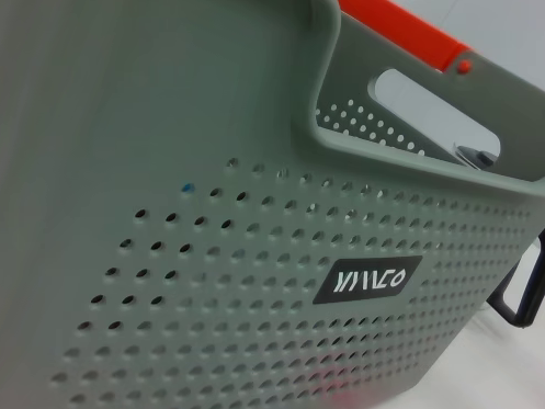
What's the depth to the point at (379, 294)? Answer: About 11 inches.
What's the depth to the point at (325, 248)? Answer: About 9 inches.
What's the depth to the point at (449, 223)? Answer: About 11 inches.
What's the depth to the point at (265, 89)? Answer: About 7 inches.
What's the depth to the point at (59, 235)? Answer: About 7 inches.
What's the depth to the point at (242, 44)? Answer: About 6 inches.
